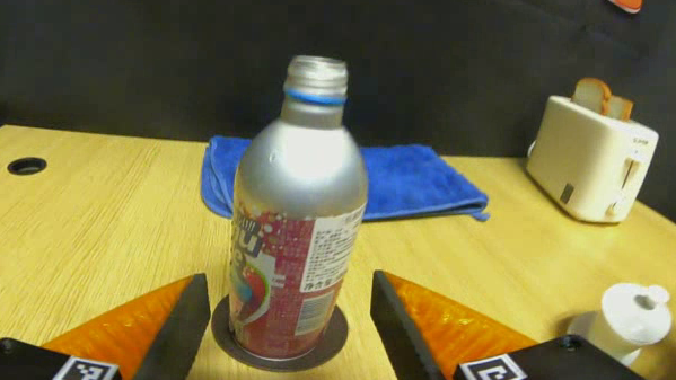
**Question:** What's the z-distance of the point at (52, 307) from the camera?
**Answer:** 19.5 cm

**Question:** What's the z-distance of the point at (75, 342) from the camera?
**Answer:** 8.4 cm

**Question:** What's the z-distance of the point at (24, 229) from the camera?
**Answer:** 24.8 cm

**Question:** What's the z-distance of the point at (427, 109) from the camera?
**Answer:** 53.1 cm

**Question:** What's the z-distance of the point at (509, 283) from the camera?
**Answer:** 33.7 cm

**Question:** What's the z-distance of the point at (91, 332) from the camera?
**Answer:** 9.3 cm

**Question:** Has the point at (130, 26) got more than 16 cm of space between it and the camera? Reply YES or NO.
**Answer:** YES

